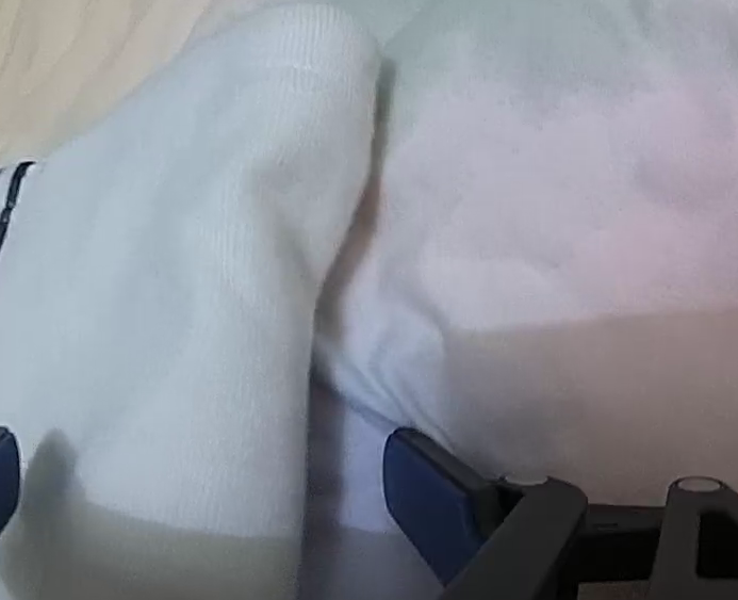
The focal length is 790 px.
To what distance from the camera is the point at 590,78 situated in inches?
7.50

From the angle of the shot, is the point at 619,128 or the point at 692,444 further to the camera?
the point at 619,128

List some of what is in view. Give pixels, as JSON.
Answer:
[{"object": "white garment", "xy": [103, 287]}]

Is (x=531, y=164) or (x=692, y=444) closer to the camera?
(x=692, y=444)

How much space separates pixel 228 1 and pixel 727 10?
0.166 metres

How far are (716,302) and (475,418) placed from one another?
0.058 metres

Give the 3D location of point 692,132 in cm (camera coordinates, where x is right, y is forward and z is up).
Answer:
(7.7, 17.2, 3.7)

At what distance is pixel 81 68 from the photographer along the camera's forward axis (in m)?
0.277

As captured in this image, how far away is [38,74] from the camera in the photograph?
290 millimetres

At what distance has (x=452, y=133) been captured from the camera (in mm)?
199

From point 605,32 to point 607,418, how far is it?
9.9 cm

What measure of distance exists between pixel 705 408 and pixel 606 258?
0.131ft

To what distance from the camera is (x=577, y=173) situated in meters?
0.182

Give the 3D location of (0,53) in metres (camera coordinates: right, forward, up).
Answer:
(-0.159, 0.310, 0.109)

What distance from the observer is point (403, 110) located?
0.207 m

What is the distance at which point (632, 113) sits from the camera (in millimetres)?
182

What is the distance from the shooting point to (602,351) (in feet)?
0.541
